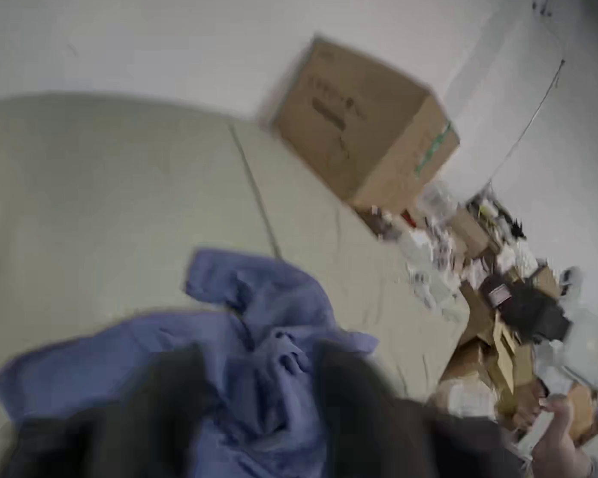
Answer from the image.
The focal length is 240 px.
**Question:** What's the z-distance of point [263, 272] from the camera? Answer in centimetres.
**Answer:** Roughly 36.4 centimetres

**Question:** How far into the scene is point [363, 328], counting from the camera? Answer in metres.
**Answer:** Roughly 0.450 metres

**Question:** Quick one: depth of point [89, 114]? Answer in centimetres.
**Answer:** Roughly 48.2 centimetres

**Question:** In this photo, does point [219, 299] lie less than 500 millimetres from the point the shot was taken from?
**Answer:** Yes

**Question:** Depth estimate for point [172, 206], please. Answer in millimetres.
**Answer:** Roughly 416 millimetres

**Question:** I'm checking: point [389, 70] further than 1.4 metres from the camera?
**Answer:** No

